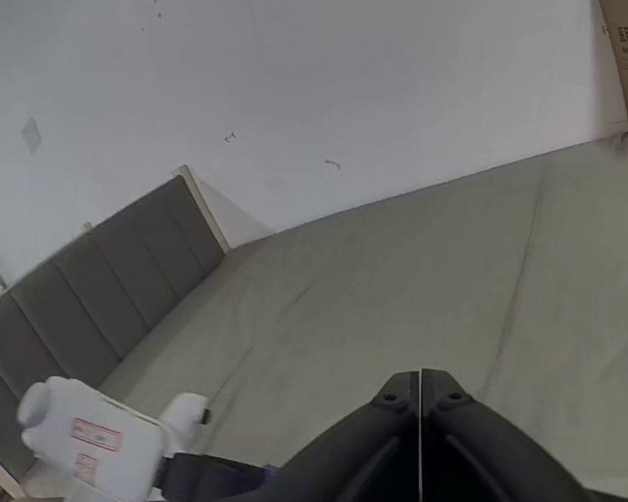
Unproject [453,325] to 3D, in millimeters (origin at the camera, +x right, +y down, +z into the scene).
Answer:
(201, 114, 533)

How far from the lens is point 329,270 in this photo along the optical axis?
3.014 feet

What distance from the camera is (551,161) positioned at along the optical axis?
0.860m

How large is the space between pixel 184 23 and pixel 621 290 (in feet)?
4.840

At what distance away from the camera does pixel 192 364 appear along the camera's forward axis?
2.717 feet

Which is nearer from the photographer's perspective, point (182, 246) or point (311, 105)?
point (311, 105)

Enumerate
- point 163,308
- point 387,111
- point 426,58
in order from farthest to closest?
point 163,308, point 387,111, point 426,58

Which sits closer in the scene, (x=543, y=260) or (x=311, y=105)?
(x=543, y=260)

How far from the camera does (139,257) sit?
1.212 m

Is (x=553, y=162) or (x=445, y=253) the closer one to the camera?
(x=445, y=253)

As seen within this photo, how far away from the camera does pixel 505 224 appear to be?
706 millimetres

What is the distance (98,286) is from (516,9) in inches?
56.17

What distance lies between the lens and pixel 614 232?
1.625 ft

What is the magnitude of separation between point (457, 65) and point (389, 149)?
333 millimetres

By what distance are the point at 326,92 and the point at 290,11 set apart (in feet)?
0.939

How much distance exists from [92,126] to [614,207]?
2.000 m

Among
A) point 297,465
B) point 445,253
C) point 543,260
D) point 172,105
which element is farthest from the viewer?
point 172,105

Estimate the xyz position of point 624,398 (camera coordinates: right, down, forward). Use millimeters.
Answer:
(302, 164, 284)

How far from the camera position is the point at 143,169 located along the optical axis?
1597 mm

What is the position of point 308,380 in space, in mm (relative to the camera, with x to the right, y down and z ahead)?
(-15, 205, 595)

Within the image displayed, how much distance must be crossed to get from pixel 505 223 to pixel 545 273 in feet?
0.705

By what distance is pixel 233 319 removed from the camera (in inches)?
36.93

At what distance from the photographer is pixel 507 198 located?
79.8 cm
